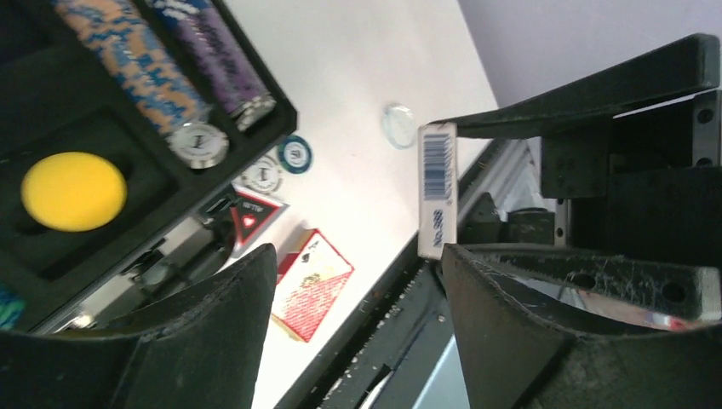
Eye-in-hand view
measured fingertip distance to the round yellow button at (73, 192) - 19.4cm.
